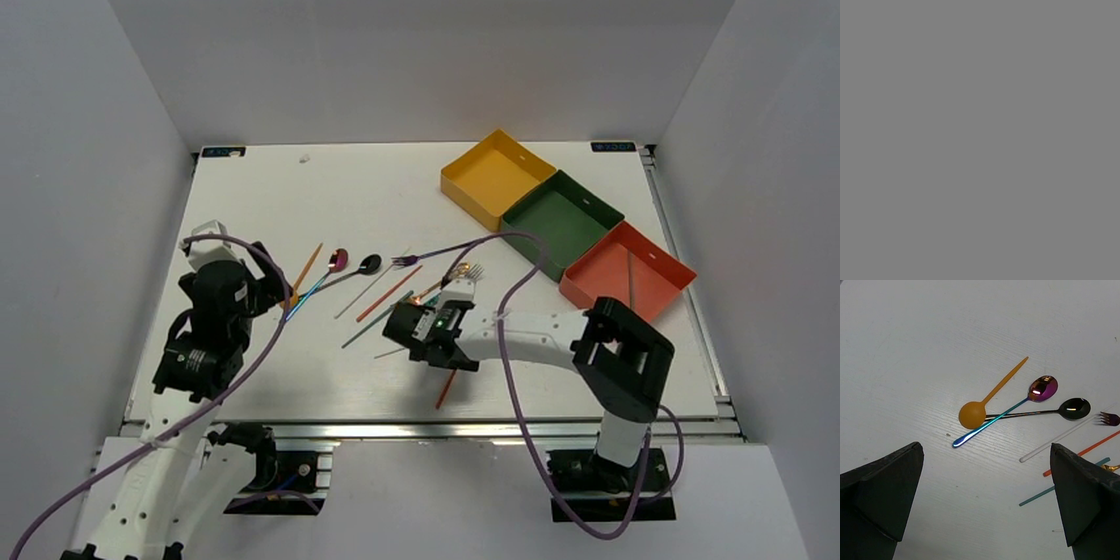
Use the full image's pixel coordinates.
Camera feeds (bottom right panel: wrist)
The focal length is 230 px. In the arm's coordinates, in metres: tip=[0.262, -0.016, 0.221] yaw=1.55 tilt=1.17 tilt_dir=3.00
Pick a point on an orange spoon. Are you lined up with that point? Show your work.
Orange spoon: pixel (972, 413)
Where the gripper would land if it went straight down: (952, 469)
Offset right in the image ≈ 0.025 m
Offset up in the image ≈ 0.086 m
Image right, in the arm's axes = (cos(yaw), sin(yaw)) = (cos(1.55), sin(1.55)) = (0.021, 1.000)
Image up, in the arm's axes = (-sin(yaw), cos(yaw)) = (-1.000, 0.021)
Move = offset right × image right + offset up × image up = 0.025 × (0.021, 1.000) + 0.086 × (-1.000, 0.021) = (-0.085, 0.027) m
Target = tip + move = (0.262, -0.016) + (-0.085, 0.027) = (0.177, 0.011) m
Length of the move = √((-0.085)² + 0.027²) = 0.089 m
Lined up (within 0.02 m)? 0.089 ≥ 0.02, so no
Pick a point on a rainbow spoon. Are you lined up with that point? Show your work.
Rainbow spoon: pixel (1043, 388)
Where the gripper would land if it went straight down: (952, 469)
Offset right in the image ≈ 0.143 m
Offset up in the image ≈ 0.135 m
Image right, in the arm's axes = (cos(yaw), sin(yaw)) = (cos(1.55), sin(1.55)) = (0.021, 1.000)
Image up, in the arm's axes = (-sin(yaw), cos(yaw)) = (-1.000, 0.021)
Move = offset right × image right + offset up × image up = 0.143 × (0.021, 1.000) + 0.135 × (-1.000, 0.021) = (-0.132, 0.146) m
Target = tip + move = (0.262, -0.016) + (-0.132, 0.146) = (0.130, 0.130) m
Length of the move = √((-0.132)² + 0.146²) = 0.197 m
Lined up (within 0.02 m)? 0.197 ≥ 0.02, so no
